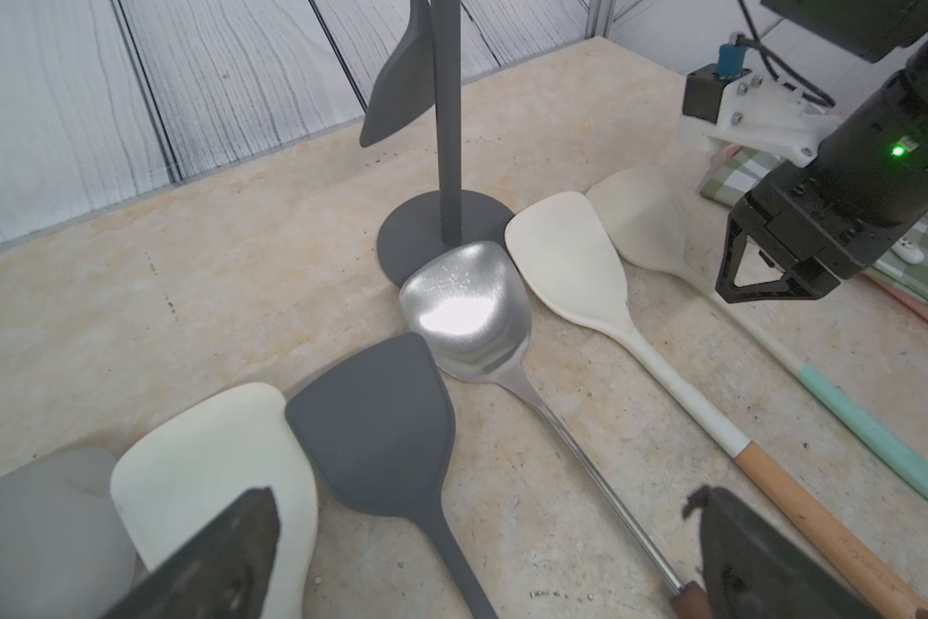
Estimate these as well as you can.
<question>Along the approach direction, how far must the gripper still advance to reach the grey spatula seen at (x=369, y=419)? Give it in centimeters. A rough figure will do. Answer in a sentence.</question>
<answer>The approach-axis offset between the TCP and the grey spatula seen at (x=369, y=419) is 13 cm.</answer>
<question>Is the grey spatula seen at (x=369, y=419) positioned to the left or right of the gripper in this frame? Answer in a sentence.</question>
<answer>With the gripper as reference, the grey spatula seen at (x=369, y=419) sits to the left.</answer>
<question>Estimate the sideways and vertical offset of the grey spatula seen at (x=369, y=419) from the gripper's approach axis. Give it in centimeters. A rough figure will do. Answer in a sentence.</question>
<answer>To line the gripper up with the grey spatula seen at (x=369, y=419) in its own frame, it should move 6 cm to the left and 11 cm down.</answer>
